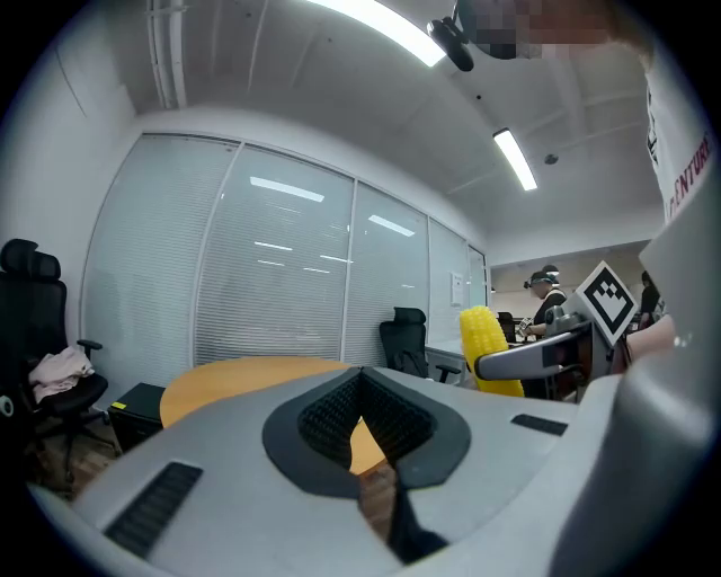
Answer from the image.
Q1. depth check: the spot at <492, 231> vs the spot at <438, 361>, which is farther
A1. The spot at <492, 231>

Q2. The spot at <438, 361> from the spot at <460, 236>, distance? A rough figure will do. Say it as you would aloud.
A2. Six feet

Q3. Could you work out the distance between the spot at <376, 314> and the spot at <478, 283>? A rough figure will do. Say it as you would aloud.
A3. Eight feet

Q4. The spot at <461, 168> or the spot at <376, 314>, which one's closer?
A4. The spot at <376, 314>

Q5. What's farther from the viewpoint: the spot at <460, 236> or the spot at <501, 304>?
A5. The spot at <501, 304>

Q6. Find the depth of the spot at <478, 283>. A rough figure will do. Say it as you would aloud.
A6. Nine feet

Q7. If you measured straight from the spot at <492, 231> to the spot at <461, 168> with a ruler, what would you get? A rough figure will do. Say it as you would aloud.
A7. Five feet

